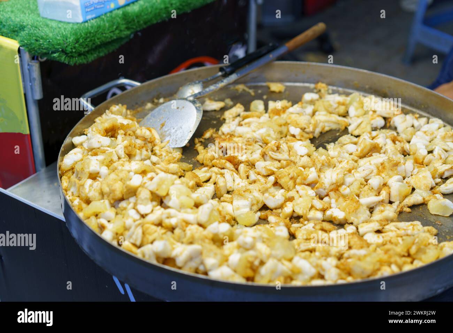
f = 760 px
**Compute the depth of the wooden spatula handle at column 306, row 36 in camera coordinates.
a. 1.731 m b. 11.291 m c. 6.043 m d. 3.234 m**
a. 1.731 m

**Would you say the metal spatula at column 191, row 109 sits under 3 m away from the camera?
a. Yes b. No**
a. Yes

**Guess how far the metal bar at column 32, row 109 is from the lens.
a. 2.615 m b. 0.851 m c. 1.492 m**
c. 1.492 m

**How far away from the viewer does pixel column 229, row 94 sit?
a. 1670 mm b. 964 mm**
a. 1670 mm

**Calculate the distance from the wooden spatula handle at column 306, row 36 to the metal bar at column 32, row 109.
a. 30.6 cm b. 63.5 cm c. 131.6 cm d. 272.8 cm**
b. 63.5 cm

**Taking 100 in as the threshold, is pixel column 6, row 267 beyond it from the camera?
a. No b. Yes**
a. No

